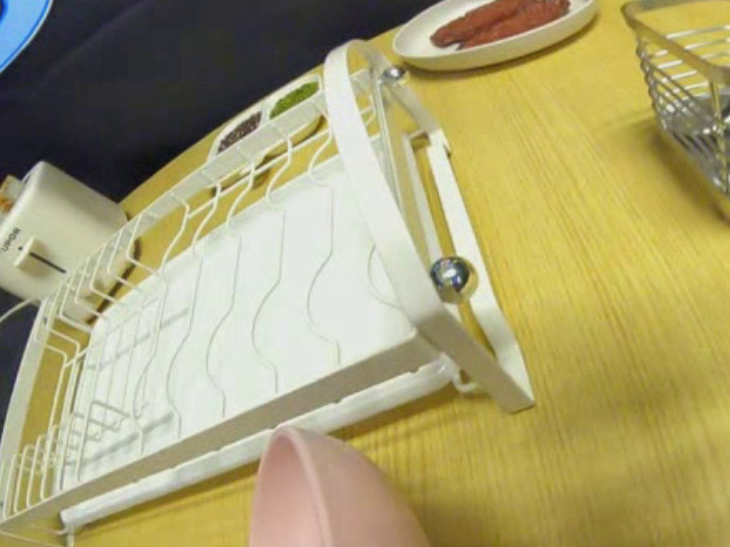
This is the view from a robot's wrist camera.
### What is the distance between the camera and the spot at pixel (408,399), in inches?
Roughly 9.4 inches

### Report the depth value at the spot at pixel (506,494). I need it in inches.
Roughly 7.5 inches

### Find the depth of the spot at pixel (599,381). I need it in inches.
Roughly 7.8 inches

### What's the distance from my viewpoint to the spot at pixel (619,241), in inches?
Roughly 9.6 inches

